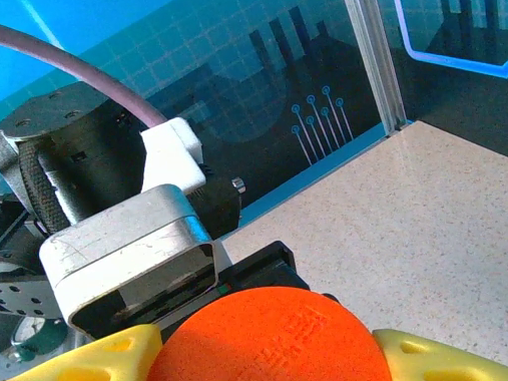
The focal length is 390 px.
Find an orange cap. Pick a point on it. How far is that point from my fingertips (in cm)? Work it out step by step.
Where the fingertips would meet: at (270, 349), depth ≈ 9.3 cm
Orange cap: at (276, 362), depth ≈ 7.5 cm
Forward = object depth - fingertip depth = 7.5 - 9.3 = -1.8 cm
Right of the fingertips ≈ 0.1 cm
Down from the fingertips ≈ -0.4 cm
Total distance = √(forward² + right² + down²) = √((-1.8)² + 0.1² + (-0.4)²) = 1.8 cm
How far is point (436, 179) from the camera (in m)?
0.66
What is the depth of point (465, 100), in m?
0.65
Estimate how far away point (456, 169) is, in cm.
65.7
